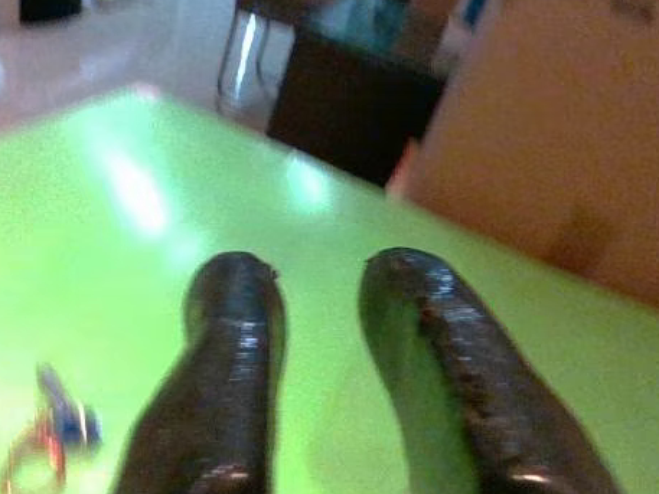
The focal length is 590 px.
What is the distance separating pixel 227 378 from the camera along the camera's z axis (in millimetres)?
64

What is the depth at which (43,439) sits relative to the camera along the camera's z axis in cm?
23.0

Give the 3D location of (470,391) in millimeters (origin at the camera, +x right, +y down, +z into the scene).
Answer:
(16, 16, 66)

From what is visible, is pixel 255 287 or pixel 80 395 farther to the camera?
pixel 80 395

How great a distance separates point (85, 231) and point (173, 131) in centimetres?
17.5

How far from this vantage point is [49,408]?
0.243 meters

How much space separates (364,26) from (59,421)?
912mm

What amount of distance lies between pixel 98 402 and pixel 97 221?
148 mm

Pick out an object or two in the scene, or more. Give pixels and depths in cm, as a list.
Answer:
- keys [51, 445]: 22.9 cm

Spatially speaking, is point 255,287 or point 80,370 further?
point 80,370

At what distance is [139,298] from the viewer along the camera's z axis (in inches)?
12.57

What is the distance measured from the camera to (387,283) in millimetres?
93

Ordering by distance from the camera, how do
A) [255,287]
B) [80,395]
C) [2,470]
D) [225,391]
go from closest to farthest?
1. [225,391]
2. [255,287]
3. [2,470]
4. [80,395]

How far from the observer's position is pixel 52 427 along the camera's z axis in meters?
0.236

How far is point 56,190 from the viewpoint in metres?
0.375

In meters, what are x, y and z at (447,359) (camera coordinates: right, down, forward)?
(0.014, 0.014, 0.071)

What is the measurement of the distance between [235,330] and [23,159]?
0.387 metres

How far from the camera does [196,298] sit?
84 millimetres
